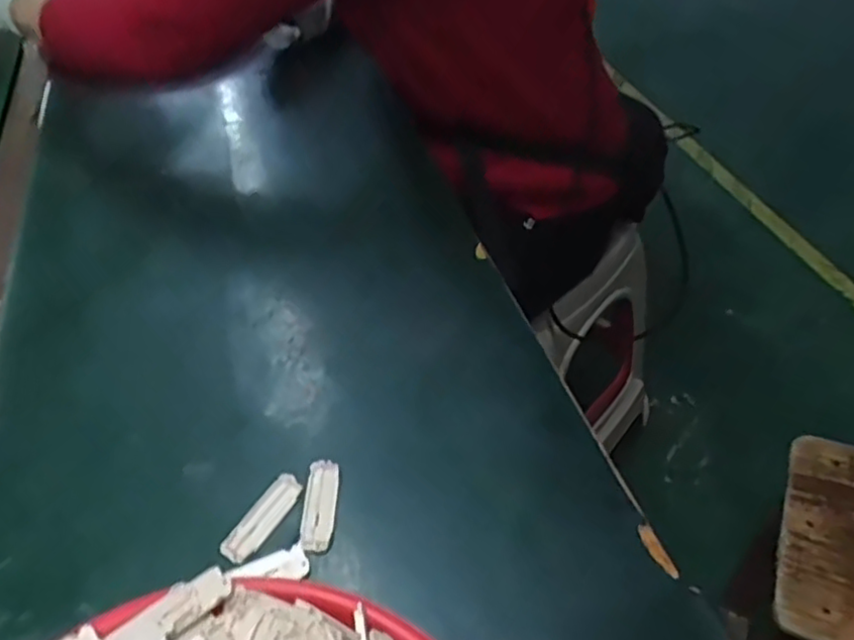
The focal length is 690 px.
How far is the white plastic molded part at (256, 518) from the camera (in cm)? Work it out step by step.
Opposite edges: (296, 478), (228, 560)
Actual size ≈ 6.4 cm
Size in pixels = √((296 − 228)² + (560 − 478)²) = 107 px
Depth = focal length × actual size / size in pixels = 690 × 6.4 / 107 = 41.3 cm
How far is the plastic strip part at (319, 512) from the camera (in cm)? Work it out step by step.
Opposite edges: (327, 460), (313, 552)
Actual size ≈ 5.8 cm
Size in pixels = √((327 − 313)² + (552 − 460)²) = 93 px
Depth = focal length × actual size / size in pixels = 690 × 5.8 / 93 = 43.0 cm
